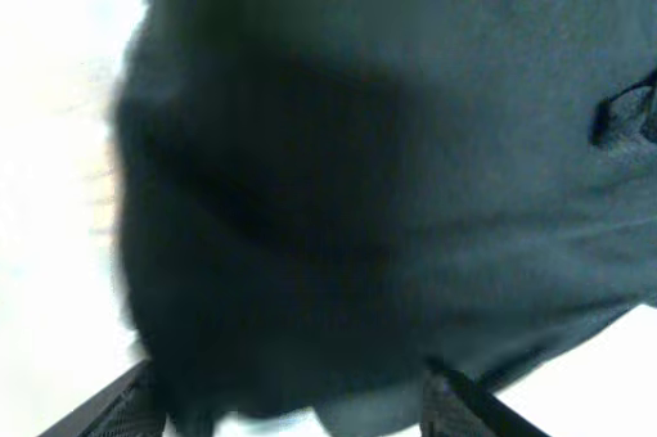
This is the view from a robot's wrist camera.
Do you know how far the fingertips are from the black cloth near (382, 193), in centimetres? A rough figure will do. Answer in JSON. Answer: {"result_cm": 14}
